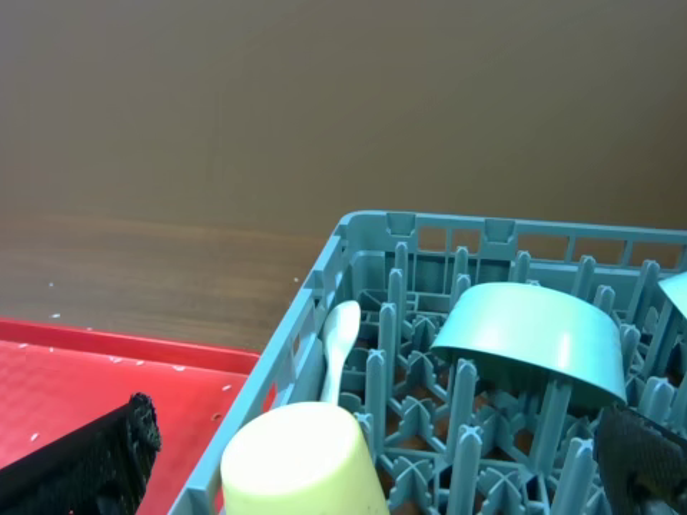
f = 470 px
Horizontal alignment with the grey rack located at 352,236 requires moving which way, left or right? left
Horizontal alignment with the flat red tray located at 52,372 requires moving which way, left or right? left
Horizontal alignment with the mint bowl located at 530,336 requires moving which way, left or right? right
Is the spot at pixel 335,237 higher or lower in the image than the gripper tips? Higher.
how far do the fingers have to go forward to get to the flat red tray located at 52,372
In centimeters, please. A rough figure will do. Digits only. 23
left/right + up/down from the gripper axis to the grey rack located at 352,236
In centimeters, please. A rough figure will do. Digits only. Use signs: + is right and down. -2, 9
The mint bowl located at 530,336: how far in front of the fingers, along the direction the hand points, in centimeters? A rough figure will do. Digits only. 14
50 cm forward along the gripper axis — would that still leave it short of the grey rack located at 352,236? Nope.
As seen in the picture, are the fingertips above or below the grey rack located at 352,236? Below.
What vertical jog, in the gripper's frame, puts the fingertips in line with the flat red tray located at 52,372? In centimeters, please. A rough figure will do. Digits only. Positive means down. 18
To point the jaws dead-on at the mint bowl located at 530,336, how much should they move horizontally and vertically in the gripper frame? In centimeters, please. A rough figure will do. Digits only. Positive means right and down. 8, 7
